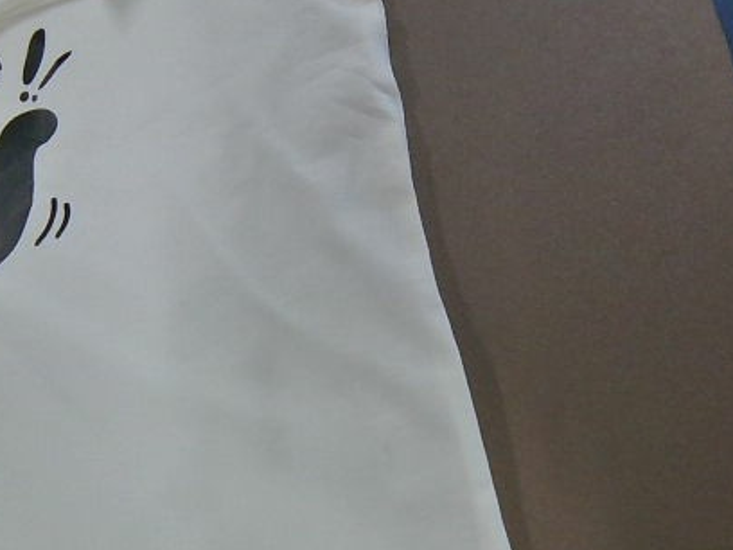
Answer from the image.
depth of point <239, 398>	0.30 m.
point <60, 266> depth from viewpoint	0.35 m.
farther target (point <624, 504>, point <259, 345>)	Point <259, 345>.
